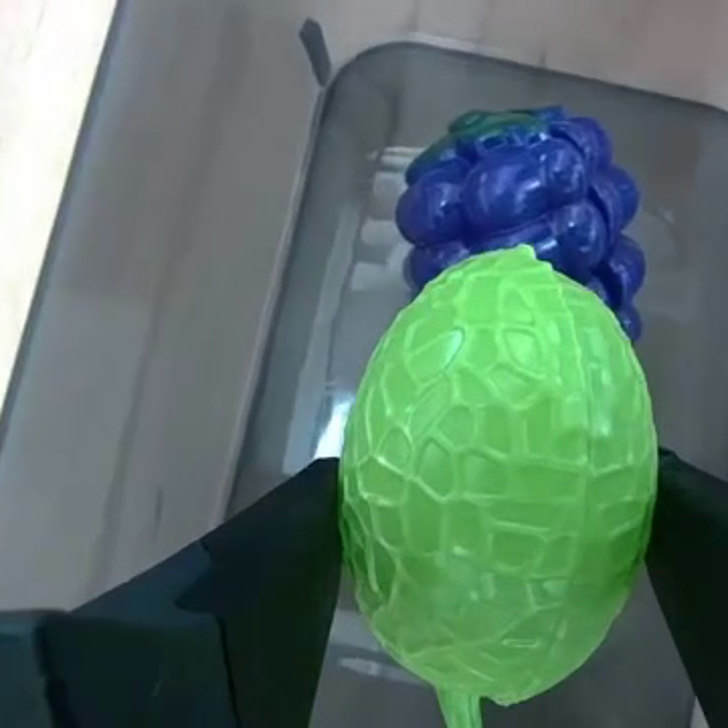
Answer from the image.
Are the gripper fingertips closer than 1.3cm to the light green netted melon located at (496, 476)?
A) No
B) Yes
A
